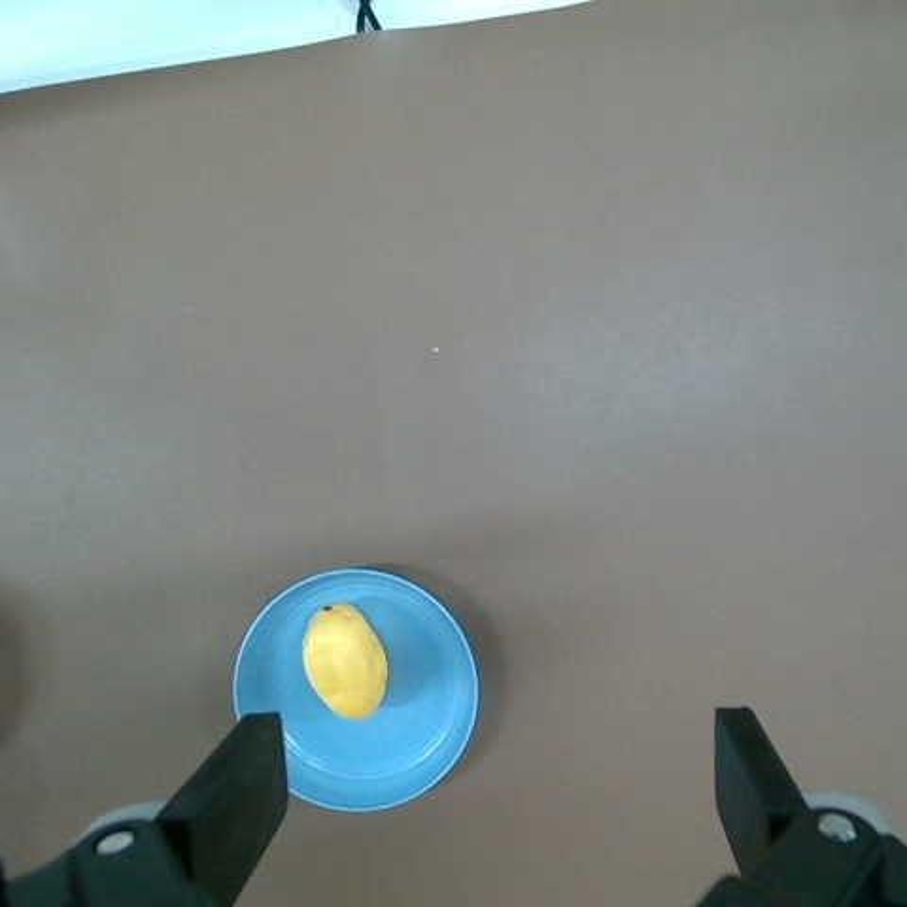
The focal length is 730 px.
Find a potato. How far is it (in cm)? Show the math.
Pixel: (346, 662)
Endpoints: (319, 611), (371, 714)
Span in pixels = sqrt((371 - 319)^2 + (714 - 611)^2) = 115 px
Real span: about 9.0 cm
Distance = focal length * real span / span in pixels = 730 * 9.0 / 115 = 57.1 cm
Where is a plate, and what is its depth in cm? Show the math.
Pixel: (422, 730)
Endpoints: (287, 588), (432, 787)
Span in pixels = sqrt((432 - 287)^2 + (787 - 588)^2) = 246 px
Real span: about 20.1 cm
Distance = focal length * real span / span in pixels = 730 * 20.1 / 246 = 59.6 cm
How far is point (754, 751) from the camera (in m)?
0.128
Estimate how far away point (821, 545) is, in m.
0.605
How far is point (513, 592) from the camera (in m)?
0.607
